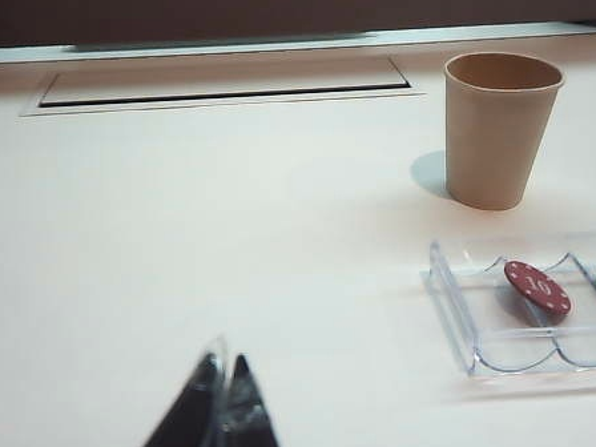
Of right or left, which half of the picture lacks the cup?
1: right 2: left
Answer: 2
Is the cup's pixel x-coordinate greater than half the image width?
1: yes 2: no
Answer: 1
